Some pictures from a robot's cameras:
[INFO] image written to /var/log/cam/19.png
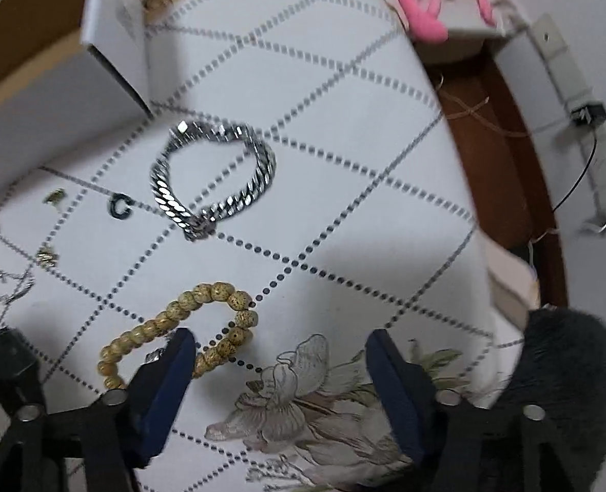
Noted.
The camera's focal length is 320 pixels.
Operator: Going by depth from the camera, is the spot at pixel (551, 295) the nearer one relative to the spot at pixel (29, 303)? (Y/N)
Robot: N
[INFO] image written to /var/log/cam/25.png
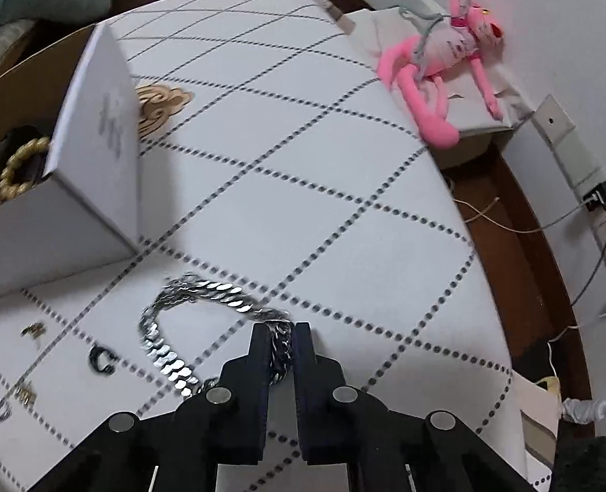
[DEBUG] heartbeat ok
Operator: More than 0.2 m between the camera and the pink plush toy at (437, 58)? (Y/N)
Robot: Y
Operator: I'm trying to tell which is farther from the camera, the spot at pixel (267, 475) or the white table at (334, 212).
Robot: I think the white table at (334, 212).
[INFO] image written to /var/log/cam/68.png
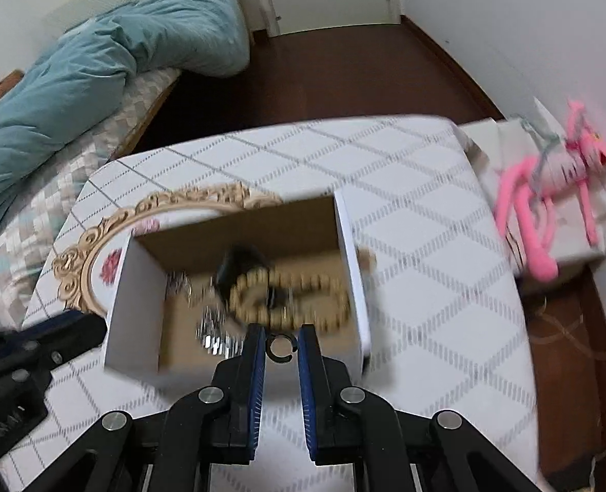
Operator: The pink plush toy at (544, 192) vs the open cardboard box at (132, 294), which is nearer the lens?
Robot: The open cardboard box sits closer.
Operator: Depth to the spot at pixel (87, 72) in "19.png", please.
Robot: 0.097 m.
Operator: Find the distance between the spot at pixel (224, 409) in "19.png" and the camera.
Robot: Depth: 0.148 m.
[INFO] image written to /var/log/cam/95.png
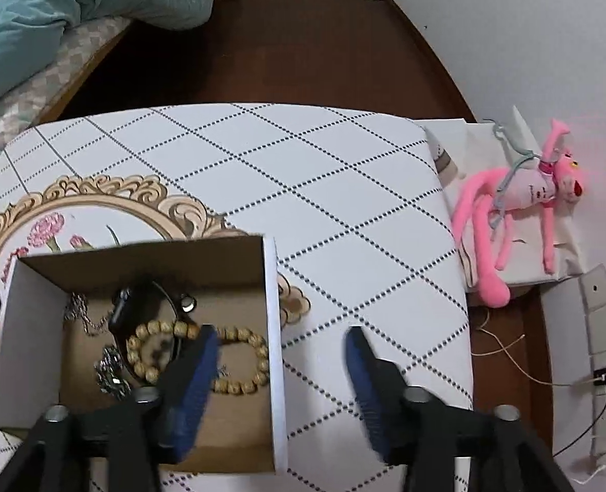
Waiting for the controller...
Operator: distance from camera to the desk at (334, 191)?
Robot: Maybe 0.268 m.
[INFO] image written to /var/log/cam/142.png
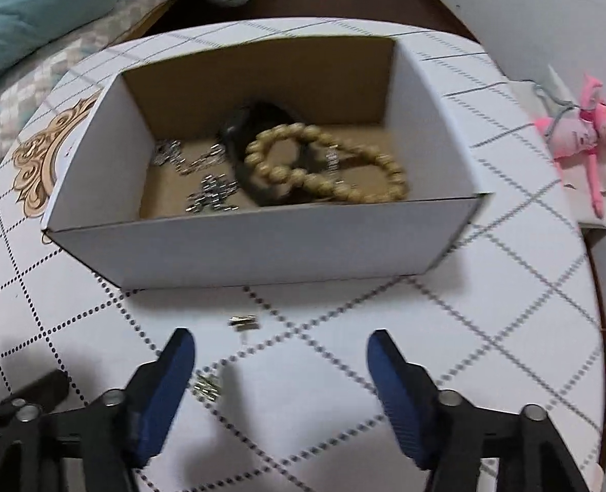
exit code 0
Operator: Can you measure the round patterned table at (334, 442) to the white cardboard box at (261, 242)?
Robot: Best guess: 0.097 m.
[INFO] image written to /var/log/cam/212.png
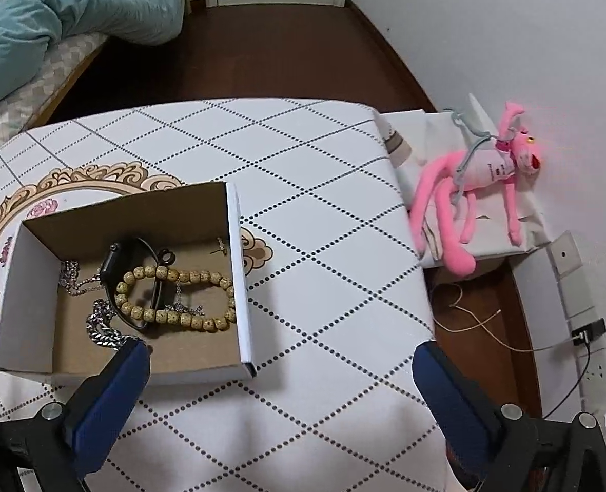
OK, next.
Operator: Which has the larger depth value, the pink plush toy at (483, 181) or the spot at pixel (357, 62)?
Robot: The spot at pixel (357, 62) is farther.
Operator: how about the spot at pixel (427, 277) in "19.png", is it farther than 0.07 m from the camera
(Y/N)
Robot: Y
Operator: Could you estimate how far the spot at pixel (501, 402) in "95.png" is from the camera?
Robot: 0.576 m.
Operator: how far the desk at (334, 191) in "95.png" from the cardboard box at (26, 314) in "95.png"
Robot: Looks like 0.262 m.
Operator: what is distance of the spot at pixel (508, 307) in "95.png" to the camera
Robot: Around 0.680 m.
